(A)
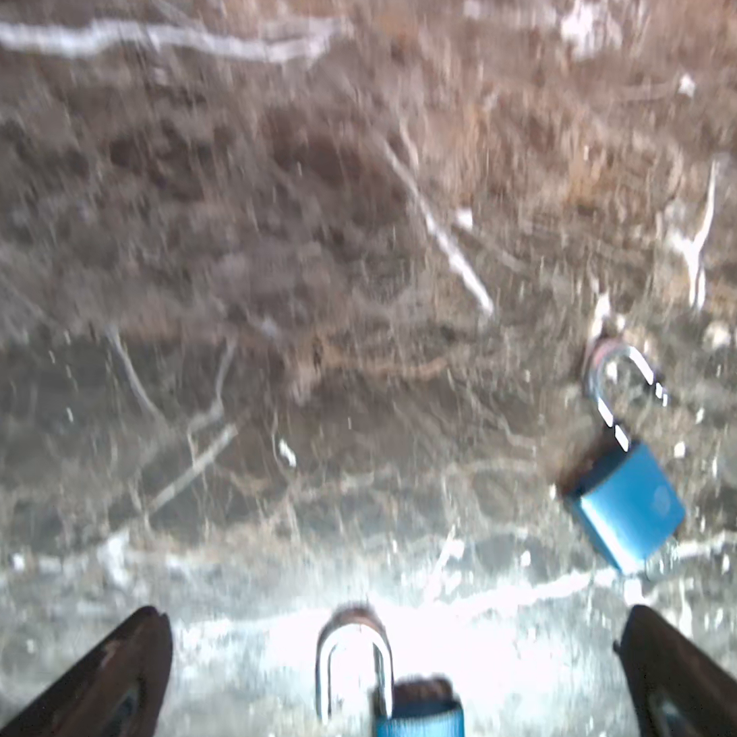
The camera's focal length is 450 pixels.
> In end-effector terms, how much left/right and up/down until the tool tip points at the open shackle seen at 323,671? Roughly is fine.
left by 3 centimetres, down by 10 centimetres
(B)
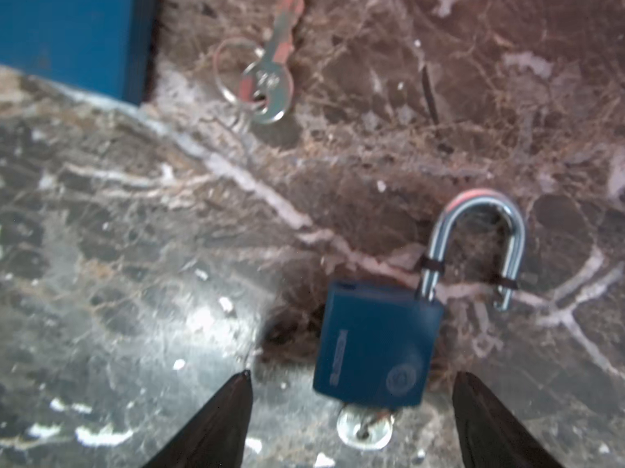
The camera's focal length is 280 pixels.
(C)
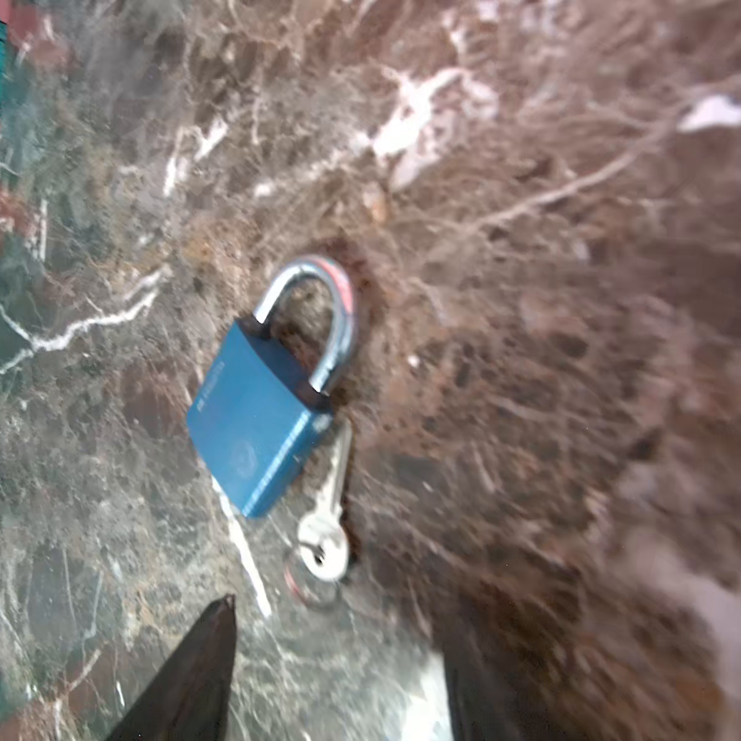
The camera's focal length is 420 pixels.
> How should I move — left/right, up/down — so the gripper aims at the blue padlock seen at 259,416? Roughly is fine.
left by 2 centimetres, up by 3 centimetres
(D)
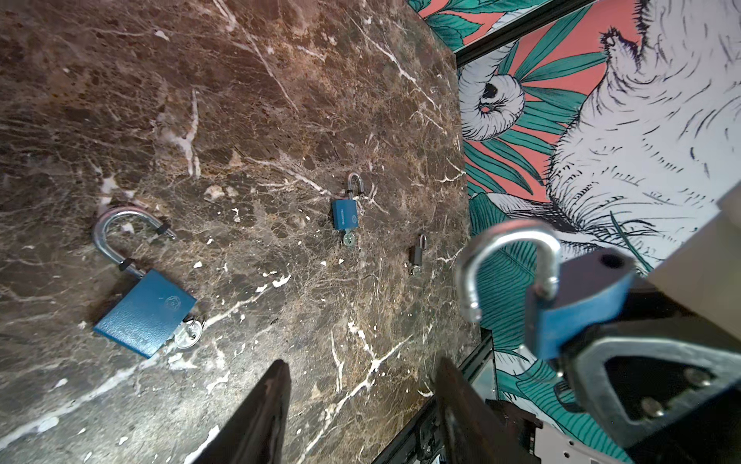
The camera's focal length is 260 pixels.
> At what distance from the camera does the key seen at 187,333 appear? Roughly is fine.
about 20 centimetres
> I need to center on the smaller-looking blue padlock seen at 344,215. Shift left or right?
left
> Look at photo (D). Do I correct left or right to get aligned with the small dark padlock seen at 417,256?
right
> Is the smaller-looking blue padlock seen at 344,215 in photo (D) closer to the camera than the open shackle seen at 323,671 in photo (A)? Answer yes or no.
no
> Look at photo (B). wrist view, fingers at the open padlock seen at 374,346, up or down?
up
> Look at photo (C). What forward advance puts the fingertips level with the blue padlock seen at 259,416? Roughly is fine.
about 4 centimetres
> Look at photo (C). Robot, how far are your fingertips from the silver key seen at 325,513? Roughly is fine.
about 3 centimetres
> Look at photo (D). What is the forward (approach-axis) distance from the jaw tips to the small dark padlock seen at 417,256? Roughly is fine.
about 32 centimetres
